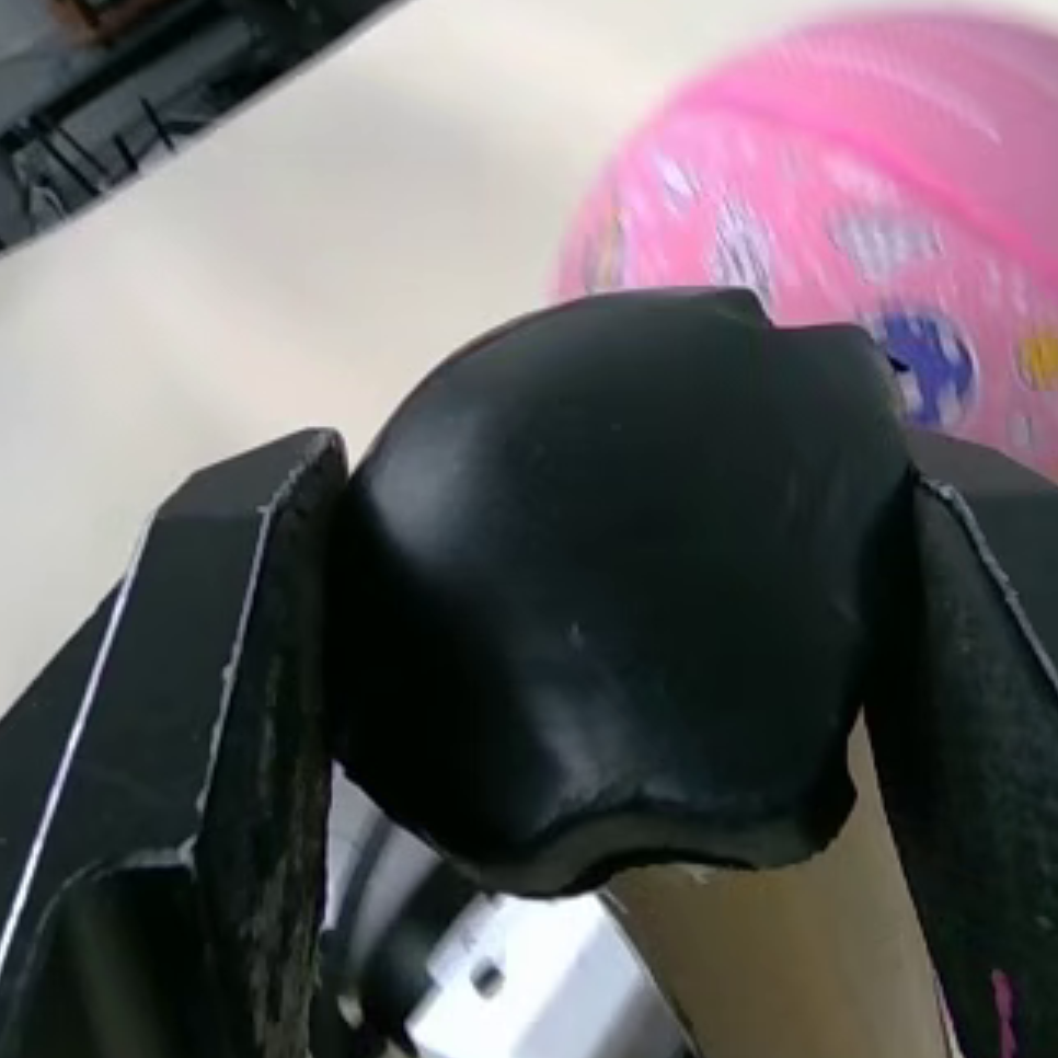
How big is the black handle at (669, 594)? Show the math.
Actual size ≈ 3.8 cm
Endpoints: (330, 594), (905, 594)
Size in pixels = 905 - 330 = 575 px
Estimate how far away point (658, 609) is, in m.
0.076
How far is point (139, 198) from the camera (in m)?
0.739
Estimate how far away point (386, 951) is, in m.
0.263
